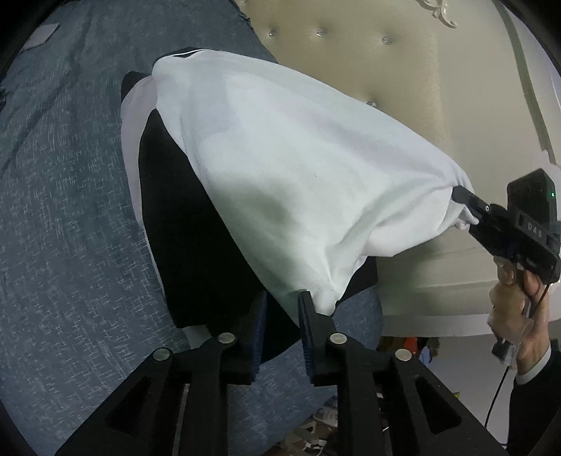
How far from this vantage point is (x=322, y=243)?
0.474 ft

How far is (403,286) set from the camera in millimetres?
434

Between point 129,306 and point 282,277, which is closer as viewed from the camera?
point 282,277

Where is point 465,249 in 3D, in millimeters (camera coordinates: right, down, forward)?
(340, 15, 292)

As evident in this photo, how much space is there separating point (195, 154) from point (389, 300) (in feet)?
1.700

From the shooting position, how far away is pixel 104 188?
0.643ft

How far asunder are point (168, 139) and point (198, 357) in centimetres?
16.4

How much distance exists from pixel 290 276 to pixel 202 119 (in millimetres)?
132

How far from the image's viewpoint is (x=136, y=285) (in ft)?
0.681

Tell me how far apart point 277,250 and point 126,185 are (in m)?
0.219

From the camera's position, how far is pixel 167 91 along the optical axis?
5.64 inches

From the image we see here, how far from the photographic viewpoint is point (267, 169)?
5.73 inches

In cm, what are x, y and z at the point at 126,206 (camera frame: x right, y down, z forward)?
(-18.6, -4.1, 21.1)

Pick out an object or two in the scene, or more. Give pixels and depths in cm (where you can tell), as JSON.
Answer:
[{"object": "white shirt", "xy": [298, 168], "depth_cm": 15.3}, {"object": "bed", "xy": [63, 210]}, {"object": "black garment", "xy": [196, 246]}, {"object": "headboard", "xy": [368, 63], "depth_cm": 26.8}]

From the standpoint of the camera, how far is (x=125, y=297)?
7.77 inches

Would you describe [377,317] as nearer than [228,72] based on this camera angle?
No

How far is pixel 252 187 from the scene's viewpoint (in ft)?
0.463

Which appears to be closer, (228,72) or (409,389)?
(409,389)
